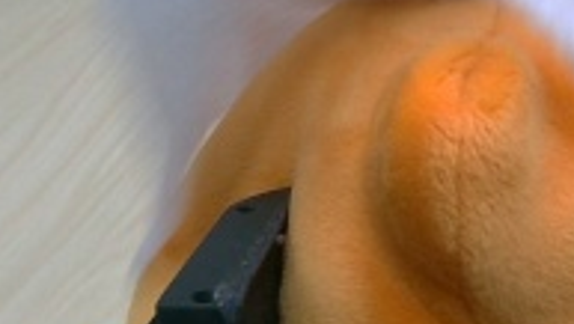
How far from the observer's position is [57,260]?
27.1 centimetres

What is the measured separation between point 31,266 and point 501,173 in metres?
0.239

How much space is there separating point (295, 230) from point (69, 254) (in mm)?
206

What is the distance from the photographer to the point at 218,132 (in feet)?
0.372

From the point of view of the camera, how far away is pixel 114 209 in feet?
0.938

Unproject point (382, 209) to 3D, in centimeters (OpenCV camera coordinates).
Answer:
(1.2, 0.6, 7.7)

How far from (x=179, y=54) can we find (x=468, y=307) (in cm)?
6.6

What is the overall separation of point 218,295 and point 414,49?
4.1 centimetres

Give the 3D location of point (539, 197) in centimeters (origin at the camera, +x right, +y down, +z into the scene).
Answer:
(2.9, 0.4, 7.0)

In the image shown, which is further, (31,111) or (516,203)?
(31,111)

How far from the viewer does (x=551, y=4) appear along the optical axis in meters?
0.089

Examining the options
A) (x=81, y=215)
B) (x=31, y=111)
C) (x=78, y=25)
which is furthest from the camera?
(x=78, y=25)

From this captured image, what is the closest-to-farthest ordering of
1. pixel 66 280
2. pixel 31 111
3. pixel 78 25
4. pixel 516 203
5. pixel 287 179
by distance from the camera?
1. pixel 516 203
2. pixel 287 179
3. pixel 66 280
4. pixel 31 111
5. pixel 78 25

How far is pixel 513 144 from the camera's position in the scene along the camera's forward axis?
2.75 inches

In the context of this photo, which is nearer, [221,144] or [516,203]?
[516,203]

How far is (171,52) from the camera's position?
0.116 meters

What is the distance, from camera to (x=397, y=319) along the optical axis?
0.246 feet

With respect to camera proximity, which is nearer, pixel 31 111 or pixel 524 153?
pixel 524 153

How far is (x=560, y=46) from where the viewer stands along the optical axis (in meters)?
0.081

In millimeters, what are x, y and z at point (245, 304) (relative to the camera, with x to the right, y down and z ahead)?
(-4, 16, 73)

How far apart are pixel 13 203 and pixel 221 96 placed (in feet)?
0.739

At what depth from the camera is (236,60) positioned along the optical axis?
0.106 m

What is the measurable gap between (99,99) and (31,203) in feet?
0.253
